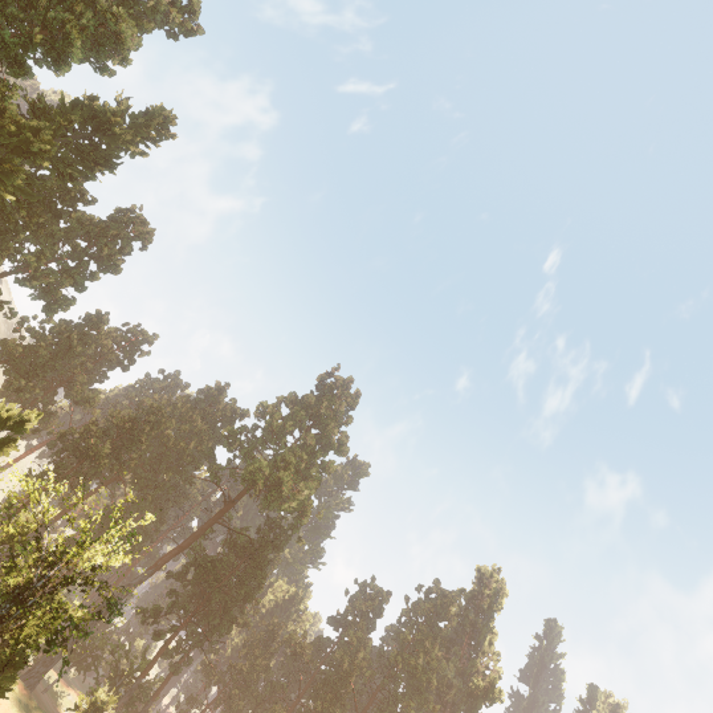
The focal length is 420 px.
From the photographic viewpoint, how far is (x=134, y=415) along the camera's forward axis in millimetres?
55376

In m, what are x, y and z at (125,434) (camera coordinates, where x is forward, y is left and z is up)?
(53.98, 28.31, -9.50)

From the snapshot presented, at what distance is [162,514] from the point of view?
63.3m

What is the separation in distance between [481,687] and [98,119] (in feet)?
293

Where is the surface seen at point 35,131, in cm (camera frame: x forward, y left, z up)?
(3361, 2474, 1739)

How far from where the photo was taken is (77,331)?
5266 centimetres

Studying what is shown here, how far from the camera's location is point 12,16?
29706mm

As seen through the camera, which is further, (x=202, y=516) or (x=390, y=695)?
(x=202, y=516)

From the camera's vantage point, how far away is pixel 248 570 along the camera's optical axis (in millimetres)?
57731

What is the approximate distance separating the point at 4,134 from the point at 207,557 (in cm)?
5138

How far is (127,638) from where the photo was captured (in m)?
73.9

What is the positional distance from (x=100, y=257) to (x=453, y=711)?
8309cm

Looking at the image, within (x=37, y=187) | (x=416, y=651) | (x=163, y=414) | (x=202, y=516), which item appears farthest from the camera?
(x=202, y=516)

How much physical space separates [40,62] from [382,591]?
80.6 meters

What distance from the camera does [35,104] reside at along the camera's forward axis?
118ft

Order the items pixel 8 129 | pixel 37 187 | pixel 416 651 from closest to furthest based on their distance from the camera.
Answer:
pixel 8 129, pixel 37 187, pixel 416 651

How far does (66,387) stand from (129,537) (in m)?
38.0

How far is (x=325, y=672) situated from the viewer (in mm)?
62981

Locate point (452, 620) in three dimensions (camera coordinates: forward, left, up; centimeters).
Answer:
(7030, -1603, -4352)

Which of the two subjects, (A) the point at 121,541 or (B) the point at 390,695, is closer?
(A) the point at 121,541

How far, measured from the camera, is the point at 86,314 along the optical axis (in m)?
54.1

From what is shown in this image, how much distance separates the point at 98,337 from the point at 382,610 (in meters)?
58.6

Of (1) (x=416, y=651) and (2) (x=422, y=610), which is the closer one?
(1) (x=416, y=651)
